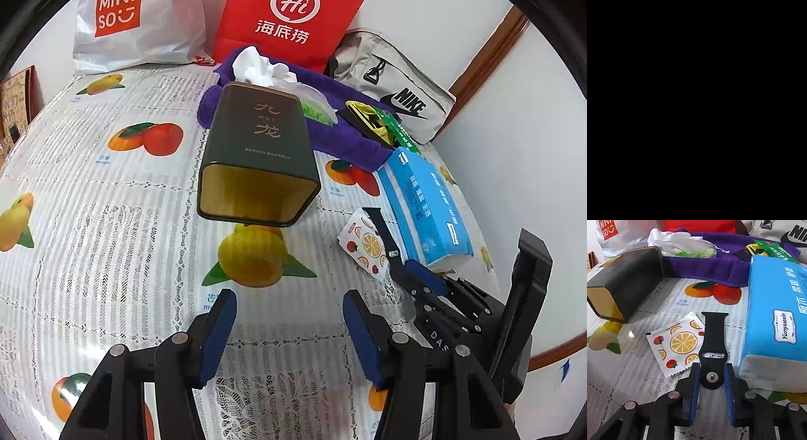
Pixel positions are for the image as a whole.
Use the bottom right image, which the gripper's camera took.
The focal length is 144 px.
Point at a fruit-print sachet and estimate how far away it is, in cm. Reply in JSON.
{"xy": [676, 345], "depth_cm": 14.6}
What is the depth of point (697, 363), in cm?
12.4
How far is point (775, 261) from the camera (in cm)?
14.9
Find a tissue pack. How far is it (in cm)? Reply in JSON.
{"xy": [790, 317], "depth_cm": 8.9}
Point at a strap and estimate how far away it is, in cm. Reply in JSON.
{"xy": [714, 340], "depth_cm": 14.9}
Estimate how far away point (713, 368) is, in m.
0.129
